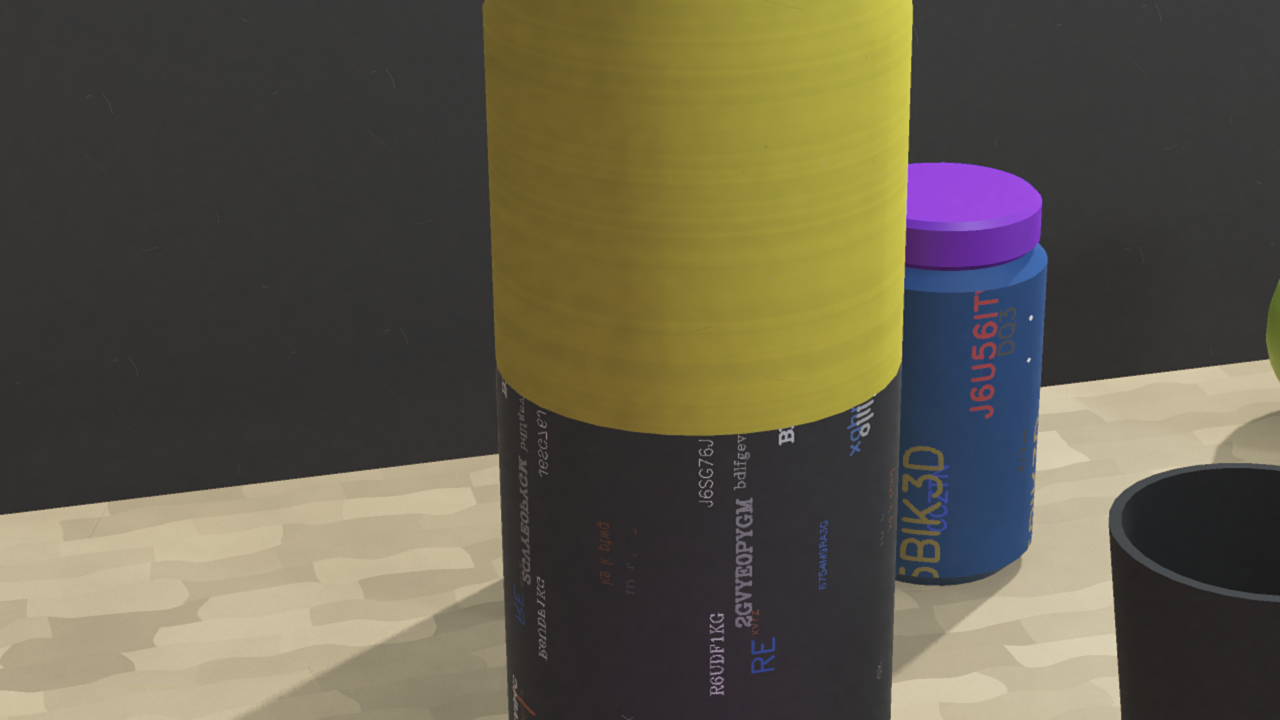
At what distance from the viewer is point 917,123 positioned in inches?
38.47

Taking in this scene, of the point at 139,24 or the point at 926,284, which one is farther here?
the point at 139,24

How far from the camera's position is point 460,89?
92.4 centimetres

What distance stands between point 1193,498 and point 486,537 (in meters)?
0.257

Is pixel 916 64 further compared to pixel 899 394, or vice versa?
pixel 916 64

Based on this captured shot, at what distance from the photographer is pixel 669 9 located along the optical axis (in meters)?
0.475

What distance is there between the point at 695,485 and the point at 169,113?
0.444 meters

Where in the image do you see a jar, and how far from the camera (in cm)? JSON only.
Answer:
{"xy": [968, 373], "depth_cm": 73.7}

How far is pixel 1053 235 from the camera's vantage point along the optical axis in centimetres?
101.2

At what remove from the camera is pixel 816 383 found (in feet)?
1.663

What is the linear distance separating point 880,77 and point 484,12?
8.1 cm

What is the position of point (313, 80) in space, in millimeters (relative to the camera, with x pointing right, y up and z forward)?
(-118, 101, 908)

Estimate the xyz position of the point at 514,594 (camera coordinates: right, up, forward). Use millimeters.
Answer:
(-27, -51, 549)

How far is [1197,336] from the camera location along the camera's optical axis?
104.8 cm

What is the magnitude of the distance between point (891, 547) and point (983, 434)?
0.672 feet

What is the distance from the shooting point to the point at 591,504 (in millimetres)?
517

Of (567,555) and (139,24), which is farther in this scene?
(139,24)

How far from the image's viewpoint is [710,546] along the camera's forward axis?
0.514 metres
